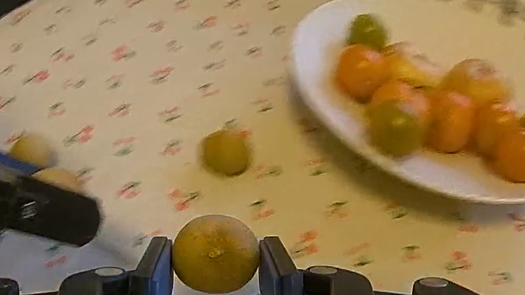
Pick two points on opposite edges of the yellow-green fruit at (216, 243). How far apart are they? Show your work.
True size ≈ 2.3 cm
Edge pixels: (216, 215), (216, 293)
Size in the image = 293 - 215 = 78 px
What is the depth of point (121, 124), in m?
0.323
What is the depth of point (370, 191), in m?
0.287
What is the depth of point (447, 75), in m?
0.316
